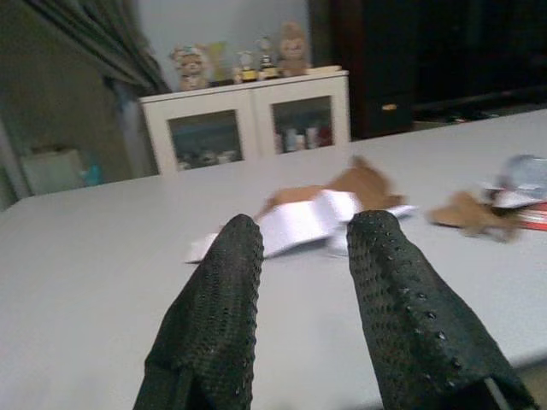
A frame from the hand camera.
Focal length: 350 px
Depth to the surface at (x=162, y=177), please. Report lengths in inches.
32.4 inches
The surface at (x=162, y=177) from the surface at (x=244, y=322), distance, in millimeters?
809 millimeters
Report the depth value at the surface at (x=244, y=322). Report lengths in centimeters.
6.4 centimeters
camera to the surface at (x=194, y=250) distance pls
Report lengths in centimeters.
43.3 centimeters
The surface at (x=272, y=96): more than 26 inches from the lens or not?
yes
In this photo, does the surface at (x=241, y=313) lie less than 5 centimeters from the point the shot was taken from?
no
